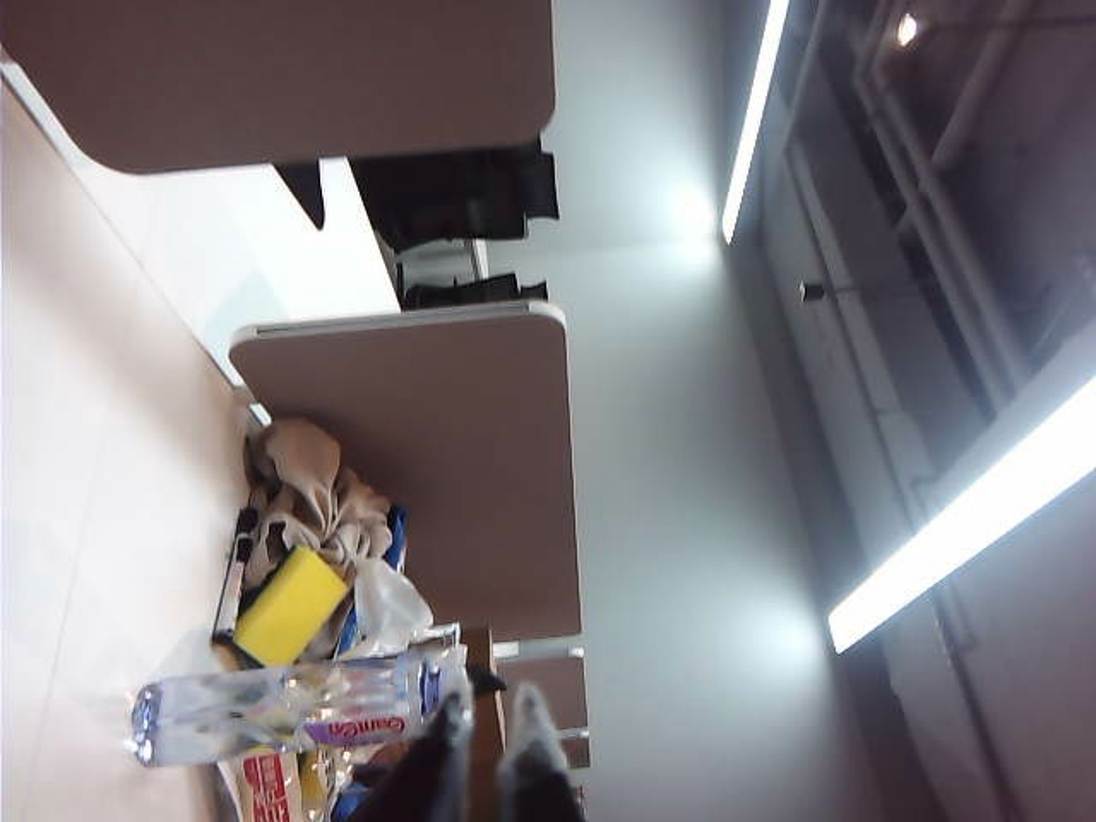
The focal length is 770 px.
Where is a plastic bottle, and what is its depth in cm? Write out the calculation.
Location: (192, 720)
Endpoints: (132, 726), (457, 690)
Span in pixels = sqrt((457 - 132)^2 + (726 - 690)^2) = 327 px
Real span ≈ 23.4 cm
Depth = focal length * real span / span in pixels = 770 * 23.4 / 327 = 55.1 cm
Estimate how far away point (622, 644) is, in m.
4.818
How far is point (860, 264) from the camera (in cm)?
468.5
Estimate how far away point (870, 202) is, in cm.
488.8
